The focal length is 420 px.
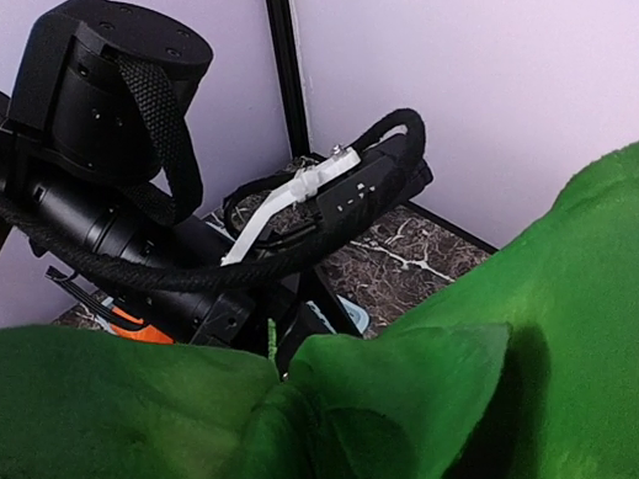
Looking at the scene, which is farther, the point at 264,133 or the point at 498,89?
the point at 264,133

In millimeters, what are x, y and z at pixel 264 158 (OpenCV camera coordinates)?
(-112, -165, 843)

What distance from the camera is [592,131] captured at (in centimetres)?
41.7

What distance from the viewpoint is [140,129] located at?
142 millimetres

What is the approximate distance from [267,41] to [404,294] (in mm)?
511

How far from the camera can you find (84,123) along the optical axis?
5.29 inches

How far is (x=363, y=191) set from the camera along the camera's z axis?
6.35 inches

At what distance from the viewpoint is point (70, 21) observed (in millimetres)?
116

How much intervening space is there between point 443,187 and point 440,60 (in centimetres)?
20.9

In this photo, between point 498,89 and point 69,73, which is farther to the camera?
point 498,89

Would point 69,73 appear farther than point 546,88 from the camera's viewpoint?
No

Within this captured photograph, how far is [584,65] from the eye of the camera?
0.383 meters

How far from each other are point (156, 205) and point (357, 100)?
1.913ft

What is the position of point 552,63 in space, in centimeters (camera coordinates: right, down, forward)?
(27.2, -20.5, 41.3)

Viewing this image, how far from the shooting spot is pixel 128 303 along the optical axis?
6.87 inches

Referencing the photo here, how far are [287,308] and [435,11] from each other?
1.603 ft

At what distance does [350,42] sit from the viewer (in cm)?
63.1
